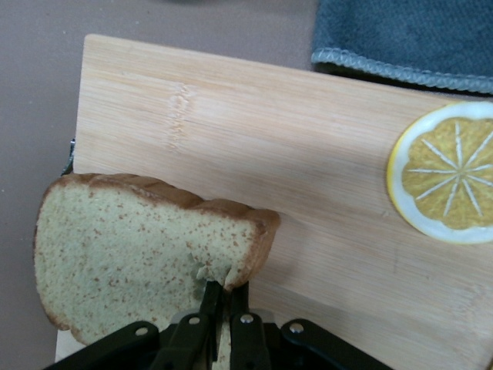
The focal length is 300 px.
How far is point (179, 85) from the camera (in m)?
0.16
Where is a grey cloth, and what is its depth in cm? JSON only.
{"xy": [427, 42], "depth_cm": 12.8}
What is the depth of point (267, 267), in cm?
15.7
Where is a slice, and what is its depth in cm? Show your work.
Location: (441, 163)
Opposite edges: (439, 109), (439, 239)
Apparent size = 239 - 109 = 130 px
True size ~ 5.6 cm
Distance = focal length * true size / apparent size = 300 * 5.6 / 130 = 12.9 cm
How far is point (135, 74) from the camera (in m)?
0.17
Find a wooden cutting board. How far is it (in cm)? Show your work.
Location: (295, 142)
Opposite edges: (269, 309), (311, 72)
Apparent size = sqrt((311 - 269)**2 + (309 - 72)**2) = 241 px
True size ~ 12.2 cm
Distance = focal length * true size / apparent size = 300 * 12.2 / 241 = 15.2 cm
